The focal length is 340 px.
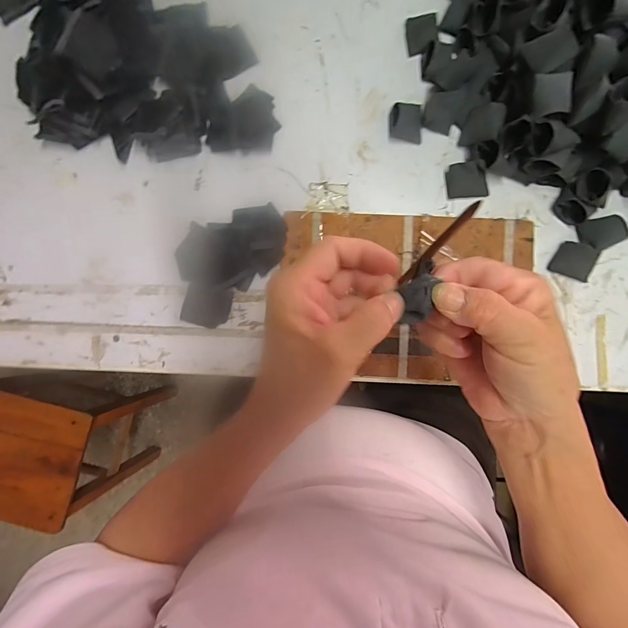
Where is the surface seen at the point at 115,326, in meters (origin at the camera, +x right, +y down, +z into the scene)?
(-0.230, 0.015, 0.395)

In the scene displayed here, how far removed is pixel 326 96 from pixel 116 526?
462mm

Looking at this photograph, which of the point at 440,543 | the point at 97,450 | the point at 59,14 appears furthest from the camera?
the point at 97,450

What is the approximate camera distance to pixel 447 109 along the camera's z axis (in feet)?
1.23

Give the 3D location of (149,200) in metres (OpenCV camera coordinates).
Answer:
(-0.194, -0.135, 0.402)

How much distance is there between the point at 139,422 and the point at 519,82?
1295mm

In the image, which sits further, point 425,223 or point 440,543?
point 425,223

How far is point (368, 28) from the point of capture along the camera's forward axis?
0.41 meters

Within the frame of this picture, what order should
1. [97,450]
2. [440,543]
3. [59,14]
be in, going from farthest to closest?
1. [97,450]
2. [59,14]
3. [440,543]

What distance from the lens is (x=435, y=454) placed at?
35.3 cm

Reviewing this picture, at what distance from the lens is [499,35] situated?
369mm

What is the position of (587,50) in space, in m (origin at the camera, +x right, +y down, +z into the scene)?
(0.253, -0.244, 0.315)

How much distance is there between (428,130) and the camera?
0.39 meters

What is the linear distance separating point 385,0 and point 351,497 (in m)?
0.54

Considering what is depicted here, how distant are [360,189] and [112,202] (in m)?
0.29

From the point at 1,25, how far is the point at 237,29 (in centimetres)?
30.2

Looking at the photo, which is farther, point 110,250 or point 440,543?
point 110,250

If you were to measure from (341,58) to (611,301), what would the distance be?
1.352 ft

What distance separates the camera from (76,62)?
1.185 ft

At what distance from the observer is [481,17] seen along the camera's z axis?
368 mm

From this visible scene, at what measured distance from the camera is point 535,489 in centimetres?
21.5

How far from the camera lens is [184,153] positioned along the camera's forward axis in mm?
398

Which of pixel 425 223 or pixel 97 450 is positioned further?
pixel 97 450
